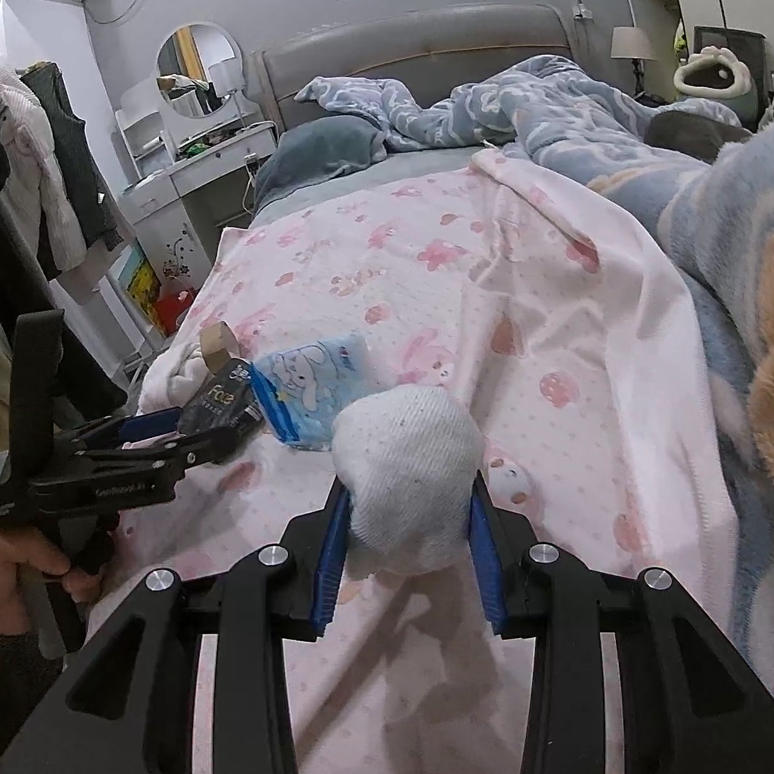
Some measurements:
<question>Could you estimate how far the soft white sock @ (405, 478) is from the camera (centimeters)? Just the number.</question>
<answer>9.6</answer>
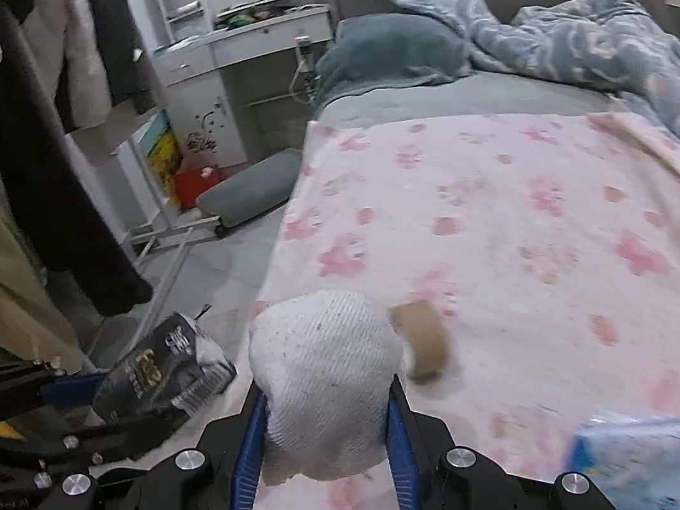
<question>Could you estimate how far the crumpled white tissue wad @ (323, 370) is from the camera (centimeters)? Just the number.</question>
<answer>9.6</answer>
